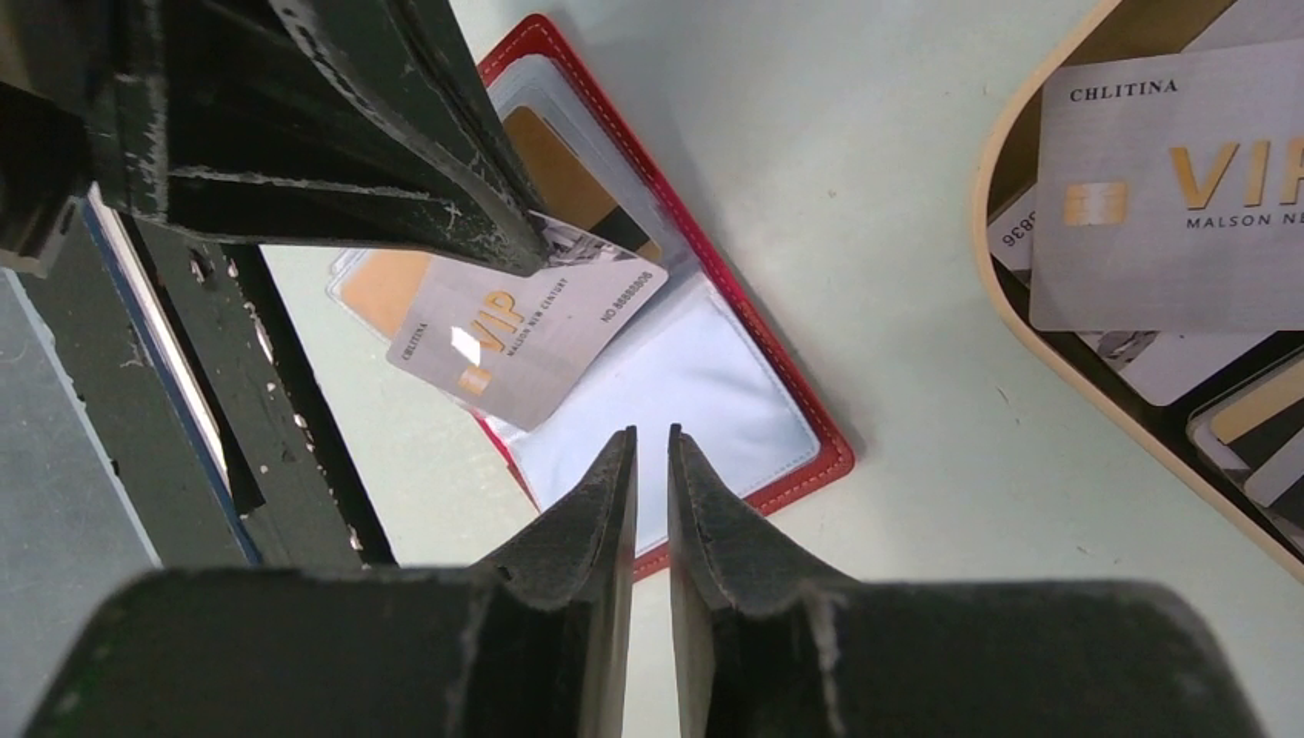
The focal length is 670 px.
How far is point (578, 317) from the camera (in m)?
0.190
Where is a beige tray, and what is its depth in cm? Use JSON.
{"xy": [1129, 29], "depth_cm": 12.8}
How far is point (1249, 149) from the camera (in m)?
0.125
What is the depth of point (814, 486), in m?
0.197
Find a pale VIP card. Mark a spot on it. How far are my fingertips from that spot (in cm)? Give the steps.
Where the fingertips would meet: at (650, 444), depth ~ 14.9 cm
Pale VIP card: at (500, 339), depth ~ 19.9 cm
Ahead = object depth - fingertip depth = 19.9 - 14.9 = 5.0 cm
Right of the fingertips ~ -4.6 cm
Down from the fingertips ~ -2.6 cm
Distance = sqrt(ahead**2 + right**2 + down**2) = sqrt(5.0**2 + (-4.6)**2 + (-2.6)**2) = 7.3 cm
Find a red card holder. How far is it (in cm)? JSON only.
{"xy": [535, 37], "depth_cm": 18.8}
